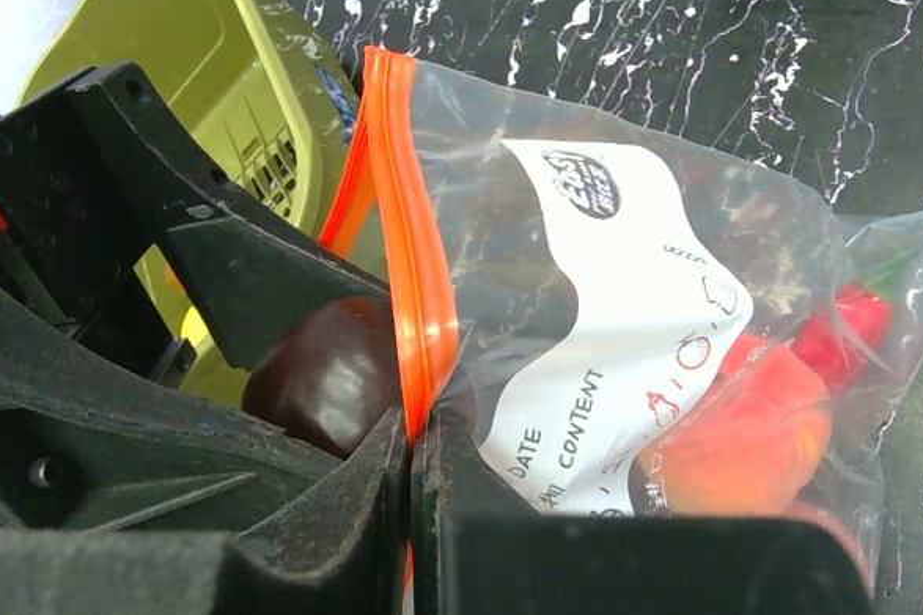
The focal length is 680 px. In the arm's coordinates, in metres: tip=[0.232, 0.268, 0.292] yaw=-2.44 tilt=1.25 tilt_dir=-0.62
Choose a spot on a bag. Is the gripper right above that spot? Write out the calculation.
Bag: pixel (667, 335)
Going straight down, the gripper lands at: (727, 490)
Error right in the picture ≈ 0.043 m (measured parallel to the ground, though from here the point appears left of the landing spot)
Error up in the picture ≈ 0.023 m
Picture right, in the arm's axes = (cos(yaw), sin(yaw)) = (cos(-2.44), sin(-2.44)) = (-0.764, -0.645)
Picture up, in the arm's axes = (-sin(yaw), cos(yaw)) = (0.645, -0.764)
Move = error right × picture right + error up × picture up = 0.043 × (-0.764, -0.645) + 0.023 × (0.645, -0.764) = (-0.018, -0.045) m
New position = tip + move = (0.232, 0.268) + (-0.018, -0.045) = (0.214, 0.223) m
Distance to move = √((-0.018)² + (-0.045)²) = 0.048 m
Lined up (within 0.02 m)? 0.048 ≥ 0.02, so no
